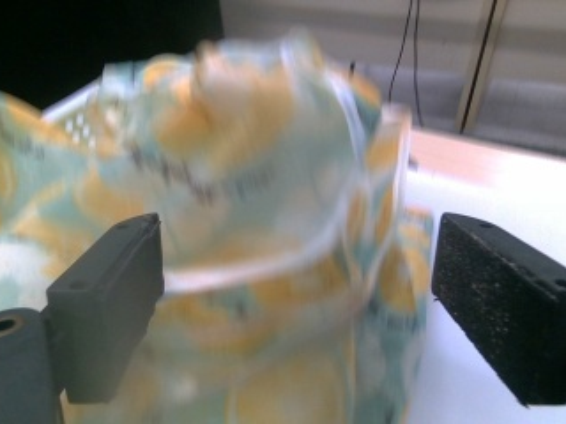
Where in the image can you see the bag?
(243, 204)

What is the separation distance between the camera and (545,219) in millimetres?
352

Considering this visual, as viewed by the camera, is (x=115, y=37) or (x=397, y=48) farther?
(x=397, y=48)

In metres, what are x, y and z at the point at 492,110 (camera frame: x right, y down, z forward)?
(0.857, -0.417, 1.612)

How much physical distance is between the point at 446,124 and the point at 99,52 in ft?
4.278

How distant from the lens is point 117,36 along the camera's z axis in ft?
4.038

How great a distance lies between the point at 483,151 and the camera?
17.97 inches

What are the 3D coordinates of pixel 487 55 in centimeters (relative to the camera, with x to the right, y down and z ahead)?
(69.0, -53.0, 133.0)

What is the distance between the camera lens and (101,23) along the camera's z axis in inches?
46.20

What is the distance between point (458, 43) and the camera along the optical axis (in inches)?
52.85

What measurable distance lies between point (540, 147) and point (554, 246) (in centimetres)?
133.9

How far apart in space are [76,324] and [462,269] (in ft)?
0.261

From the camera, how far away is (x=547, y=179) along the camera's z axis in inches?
16.10

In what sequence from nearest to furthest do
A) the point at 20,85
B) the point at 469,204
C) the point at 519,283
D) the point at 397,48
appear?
1. the point at 519,283
2. the point at 469,204
3. the point at 20,85
4. the point at 397,48

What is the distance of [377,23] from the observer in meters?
1.424

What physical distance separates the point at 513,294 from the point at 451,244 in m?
0.019

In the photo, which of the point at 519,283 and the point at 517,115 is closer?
the point at 519,283

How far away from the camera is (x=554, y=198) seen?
0.383m
